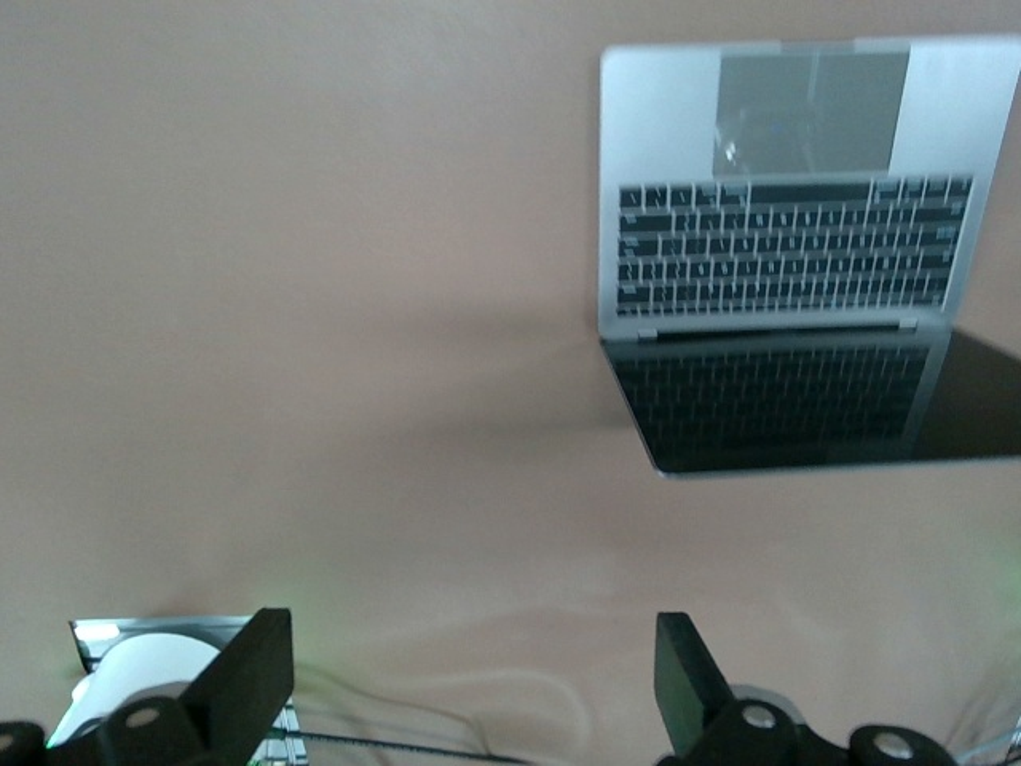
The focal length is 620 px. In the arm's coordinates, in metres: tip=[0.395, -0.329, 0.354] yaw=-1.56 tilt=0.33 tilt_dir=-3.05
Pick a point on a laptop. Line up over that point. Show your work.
Laptop: pixel (795, 187)
Spot straight below the gripper: (486, 284)
Error right in the picture: about 0.237 m
Error up in the picture: about 0.068 m
Picture right, in the arm's axes = (cos(yaw), sin(yaw)) = (cos(-1.56), sin(-1.56)) = (0.011, -1.000)
Picture up, in the arm's axes = (-sin(yaw), cos(yaw)) = (1.000, 0.011)
Move = error right * picture right + error up * picture up = 0.237 * (0.011, -1.000) + 0.068 * (1.000, 0.011) = (0.071, -0.236) m
Goal = tip + move = (0.395, -0.329) + (0.071, -0.236) = (0.466, -0.565) m
Distance to move = sqrt(0.071^2 + (-0.236)^2) = 0.246 m
Lined up before moving (within 0.02 m)? 0.246 >= 0.02, so no
